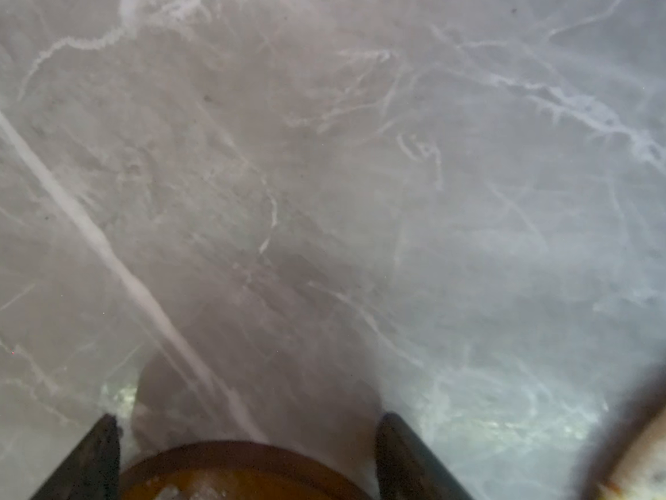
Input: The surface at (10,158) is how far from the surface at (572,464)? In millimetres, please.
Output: 161 mm
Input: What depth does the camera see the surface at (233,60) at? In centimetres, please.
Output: 9.4 cm
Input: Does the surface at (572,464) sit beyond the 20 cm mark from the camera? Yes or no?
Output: no
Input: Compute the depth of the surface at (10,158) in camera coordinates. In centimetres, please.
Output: 8.8 cm
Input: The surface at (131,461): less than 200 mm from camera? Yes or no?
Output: yes
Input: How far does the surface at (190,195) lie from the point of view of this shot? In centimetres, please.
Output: 9.5 cm
